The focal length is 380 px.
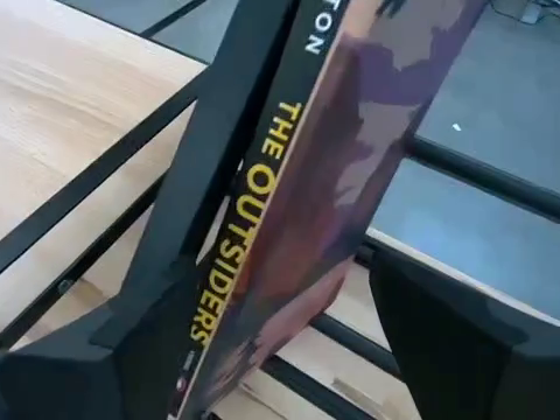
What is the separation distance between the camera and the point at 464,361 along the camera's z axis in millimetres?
68

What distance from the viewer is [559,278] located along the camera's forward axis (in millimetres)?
1353

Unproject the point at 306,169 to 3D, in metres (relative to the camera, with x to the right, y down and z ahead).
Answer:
(0.008, -0.013, 0.127)

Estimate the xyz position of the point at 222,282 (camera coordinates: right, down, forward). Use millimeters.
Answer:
(-20, 24, 126)

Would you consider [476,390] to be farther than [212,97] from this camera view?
No

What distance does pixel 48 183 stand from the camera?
20.4 centimetres

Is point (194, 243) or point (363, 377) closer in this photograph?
point (194, 243)

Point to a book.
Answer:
(347, 175)

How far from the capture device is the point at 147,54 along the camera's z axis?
0.890 ft

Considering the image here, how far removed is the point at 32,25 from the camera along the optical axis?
11.18 inches

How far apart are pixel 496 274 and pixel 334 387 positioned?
1.270 m

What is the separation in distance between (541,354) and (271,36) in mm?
98

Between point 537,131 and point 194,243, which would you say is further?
point 537,131

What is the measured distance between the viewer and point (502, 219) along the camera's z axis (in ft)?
4.856

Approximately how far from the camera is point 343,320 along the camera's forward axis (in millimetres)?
314

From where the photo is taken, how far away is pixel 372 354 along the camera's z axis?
29.6 cm

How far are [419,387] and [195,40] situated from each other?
2075 millimetres

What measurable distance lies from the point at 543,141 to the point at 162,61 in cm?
181.8
